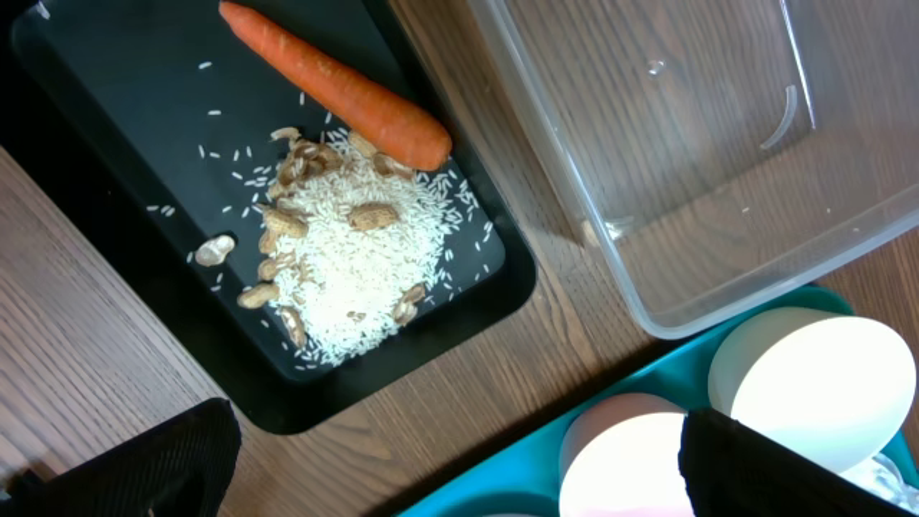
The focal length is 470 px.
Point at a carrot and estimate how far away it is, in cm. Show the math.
Position in the image: (381, 115)
Edge pixels: (232, 28), (446, 157)
Apparent size = √((446 − 232)² + (157 − 28)²) = 250 px
Actual size ≈ 12.5 cm
Distance from the camera = focal length × actual size / apparent size = 470 × 12.5 / 250 = 23.5 cm
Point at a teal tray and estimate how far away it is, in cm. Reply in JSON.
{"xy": [511, 486], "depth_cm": 34.4}
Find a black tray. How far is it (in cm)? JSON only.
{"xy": [106, 151], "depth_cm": 25.3}
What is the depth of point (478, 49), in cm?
25.8
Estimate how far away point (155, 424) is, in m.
0.307
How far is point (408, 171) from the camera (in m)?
0.266
